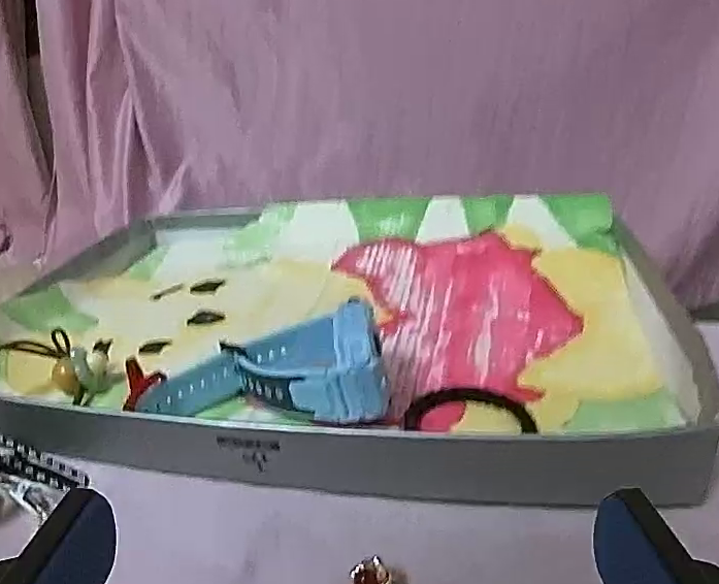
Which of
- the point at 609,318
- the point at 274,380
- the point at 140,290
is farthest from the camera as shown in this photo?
the point at 140,290

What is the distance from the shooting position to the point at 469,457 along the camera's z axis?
0.198m

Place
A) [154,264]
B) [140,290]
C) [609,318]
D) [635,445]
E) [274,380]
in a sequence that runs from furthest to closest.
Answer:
[154,264] → [140,290] → [609,318] → [274,380] → [635,445]

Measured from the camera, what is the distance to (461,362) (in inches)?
11.79

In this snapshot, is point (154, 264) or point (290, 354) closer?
point (290, 354)

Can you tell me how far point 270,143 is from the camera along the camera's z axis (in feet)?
3.362

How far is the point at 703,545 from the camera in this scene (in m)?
0.180

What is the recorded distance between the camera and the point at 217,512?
21.6 cm

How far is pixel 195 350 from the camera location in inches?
12.82

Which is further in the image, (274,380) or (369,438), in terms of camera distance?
(274,380)

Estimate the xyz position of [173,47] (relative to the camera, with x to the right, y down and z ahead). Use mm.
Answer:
(-312, -417, 990)

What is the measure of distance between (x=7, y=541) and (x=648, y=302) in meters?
0.316

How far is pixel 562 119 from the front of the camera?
0.966 meters

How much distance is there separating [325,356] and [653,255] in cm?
85.2

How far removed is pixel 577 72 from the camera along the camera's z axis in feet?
3.077

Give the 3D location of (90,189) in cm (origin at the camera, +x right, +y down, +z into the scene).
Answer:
(-50.0, -19.5, 109.8)

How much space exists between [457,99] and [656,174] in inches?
13.76

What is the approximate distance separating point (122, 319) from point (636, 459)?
0.301m

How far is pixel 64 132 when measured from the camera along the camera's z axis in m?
1.095

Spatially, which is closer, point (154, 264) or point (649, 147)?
point (154, 264)

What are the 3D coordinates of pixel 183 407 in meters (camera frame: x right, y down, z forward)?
(-0.077, 0.050, 0.267)

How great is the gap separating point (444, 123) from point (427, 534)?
2.891 ft
